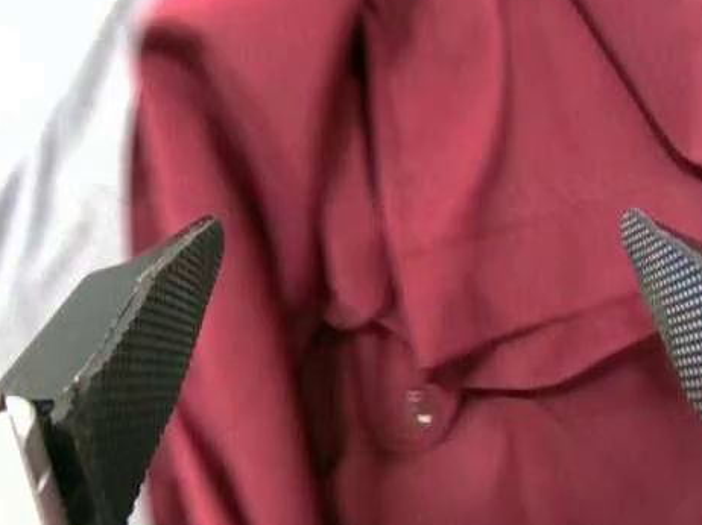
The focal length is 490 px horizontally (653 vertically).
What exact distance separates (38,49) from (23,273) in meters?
0.123

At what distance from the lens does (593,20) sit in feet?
0.713

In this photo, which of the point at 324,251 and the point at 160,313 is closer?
the point at 160,313

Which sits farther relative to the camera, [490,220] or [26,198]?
[26,198]

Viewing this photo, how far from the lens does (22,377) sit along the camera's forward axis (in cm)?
7.4

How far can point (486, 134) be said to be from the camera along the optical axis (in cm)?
21.0

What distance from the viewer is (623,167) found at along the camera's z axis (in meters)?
0.209

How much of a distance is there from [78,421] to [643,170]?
22.0 cm

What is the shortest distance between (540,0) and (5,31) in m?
0.346

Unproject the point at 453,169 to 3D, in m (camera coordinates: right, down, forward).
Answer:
(0.045, -0.031, 0.212)

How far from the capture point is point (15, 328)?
26.9cm

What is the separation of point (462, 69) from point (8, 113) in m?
0.280

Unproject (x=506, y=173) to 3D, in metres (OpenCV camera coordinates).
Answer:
(0.068, -0.029, 0.211)

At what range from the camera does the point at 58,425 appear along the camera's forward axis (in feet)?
0.220

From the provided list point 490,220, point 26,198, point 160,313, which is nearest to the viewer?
point 160,313

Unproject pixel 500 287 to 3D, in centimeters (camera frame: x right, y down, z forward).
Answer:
(6.1, 0.8, 20.0)

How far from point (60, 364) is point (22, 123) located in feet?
0.955

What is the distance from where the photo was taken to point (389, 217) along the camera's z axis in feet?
0.697

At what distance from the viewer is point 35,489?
64 millimetres

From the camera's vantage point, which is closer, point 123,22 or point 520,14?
point 520,14

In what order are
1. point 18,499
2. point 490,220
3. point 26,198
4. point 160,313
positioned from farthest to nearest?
point 26,198
point 490,220
point 160,313
point 18,499

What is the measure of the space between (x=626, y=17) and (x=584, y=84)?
0.029 metres

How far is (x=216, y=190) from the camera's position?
0.189m
